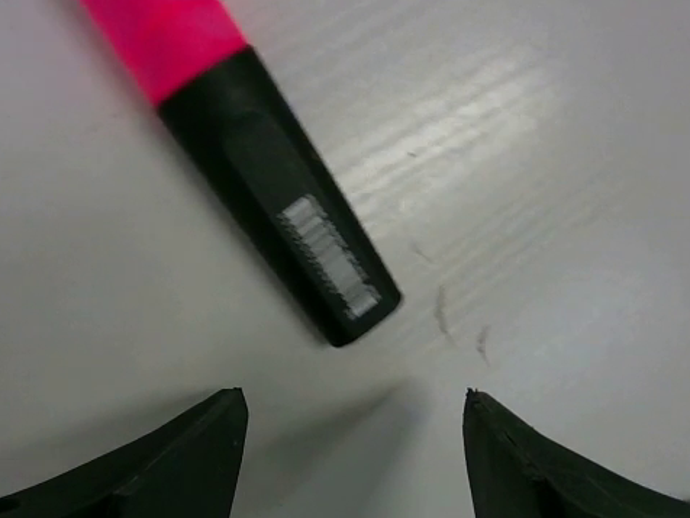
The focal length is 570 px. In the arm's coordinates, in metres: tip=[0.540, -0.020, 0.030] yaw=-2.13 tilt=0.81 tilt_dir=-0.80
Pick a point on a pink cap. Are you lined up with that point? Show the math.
Pink cap: pixel (171, 31)
Going straight down, the gripper lands at: (339, 394)
Error right in the image ≈ -0.041 m
Error up in the image ≈ 0.084 m
Image right, in the arm's axes = (cos(yaw), sin(yaw)) = (cos(-2.13), sin(-2.13)) = (-0.531, -0.848)
Image up, in the arm's axes = (-sin(yaw), cos(yaw)) = (0.848, -0.531)
Move = error right × image right + error up × image up = -0.041 × (-0.531, -0.848) + 0.084 × (0.848, -0.531) = (0.093, -0.010) m
Goal = tip + move = (0.540, -0.020) + (0.093, -0.010) = (0.633, -0.030) m
Distance to move = √(0.093² + (-0.010)²) = 0.094 m
Lined up (within 0.02 m)? 0.094 ≥ 0.02, so no
